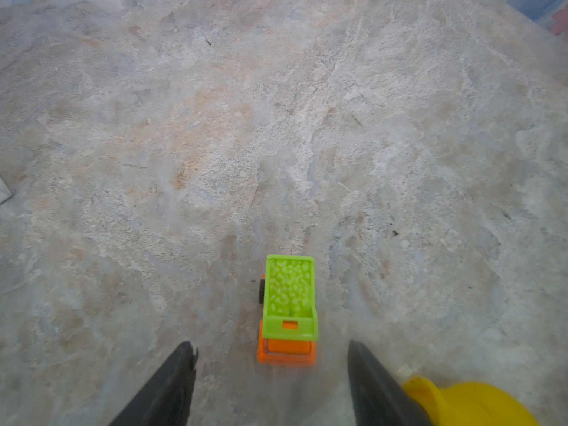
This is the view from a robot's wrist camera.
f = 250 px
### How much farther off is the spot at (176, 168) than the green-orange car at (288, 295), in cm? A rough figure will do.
6

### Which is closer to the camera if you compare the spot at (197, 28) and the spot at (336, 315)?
spot at (336, 315)

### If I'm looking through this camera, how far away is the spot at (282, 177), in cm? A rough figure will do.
18

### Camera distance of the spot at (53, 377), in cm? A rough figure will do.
13

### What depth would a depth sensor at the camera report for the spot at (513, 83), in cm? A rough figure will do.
23

